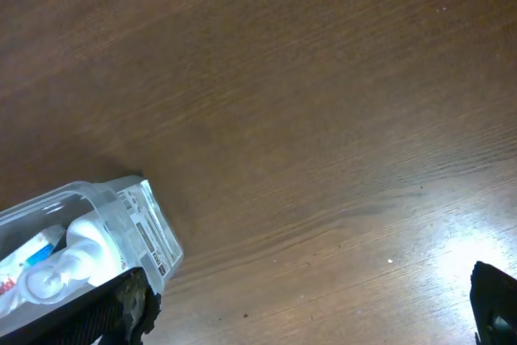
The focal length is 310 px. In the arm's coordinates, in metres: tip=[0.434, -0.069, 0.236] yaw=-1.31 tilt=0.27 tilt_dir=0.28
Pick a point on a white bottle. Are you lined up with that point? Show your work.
White bottle: at (88, 263)
Spot straight below the gripper: (300, 167)
Gap right in the image ≈ -0.167 m
Gap up in the image ≈ -0.063 m
Image right, in the arm's axes = (cos(yaw), sin(yaw)) = (cos(-1.31), sin(-1.31)) = (0.258, -0.966)
Image up, in the arm's axes = (-sin(yaw), cos(yaw)) = (0.966, 0.258)
Move = gap right × image right + gap up × image up = -0.167 × (0.258, -0.966) + (-0.063) × (0.966, 0.258) = (-0.104, 0.145) m
Target = tip + move = (0.434, -0.069) + (-0.104, 0.145) = (0.330, 0.076) m
Distance to move = √((-0.104)² + 0.145²) = 0.178 m
Lined up (within 0.02 m)? 0.178 ≥ 0.02, so no
